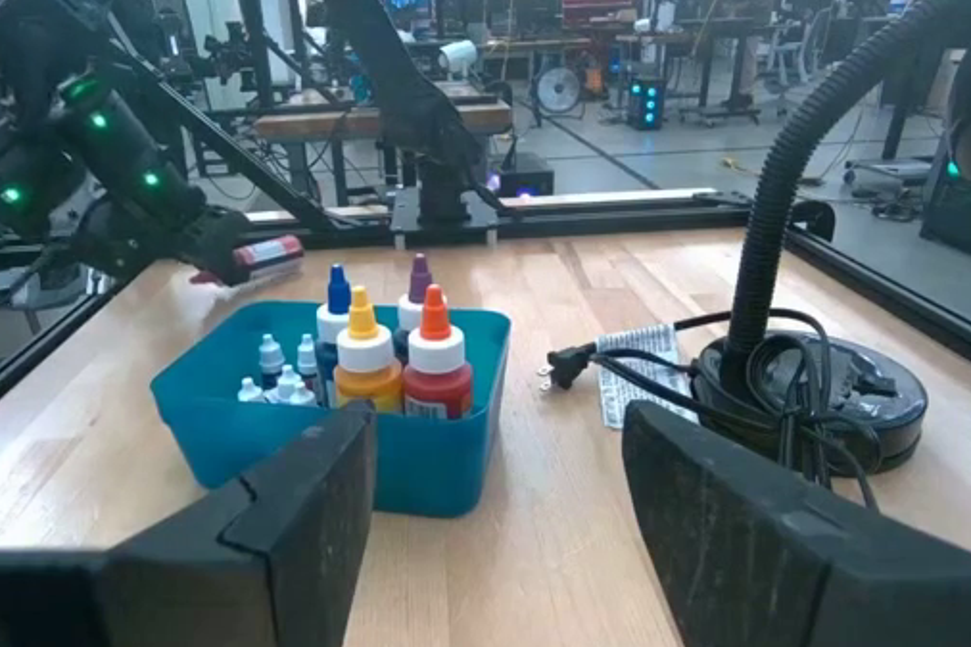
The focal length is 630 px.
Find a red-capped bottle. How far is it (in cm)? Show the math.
Pixel: (436, 379)
Edges: (409, 352), (463, 352)
Apparent size = 463 - 409 = 54 px
Real size ~ 2.5 cm
Distance from the camera = focal length * real size / apparent size = 630 * 2.5 / 54 = 29.2 cm
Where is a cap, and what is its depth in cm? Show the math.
Pixel: (365, 340)
Edges: (366, 294), (366, 371)
Apparent size = 371 - 294 = 77 px
Real size ~ 3.6 cm
Distance from the camera = focal length * real size / apparent size = 630 * 3.6 / 77 = 29.5 cm
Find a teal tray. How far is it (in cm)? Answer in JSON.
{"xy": [229, 431], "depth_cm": 31.9}
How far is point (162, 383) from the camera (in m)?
0.33
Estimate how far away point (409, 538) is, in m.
0.31
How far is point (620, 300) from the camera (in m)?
0.57
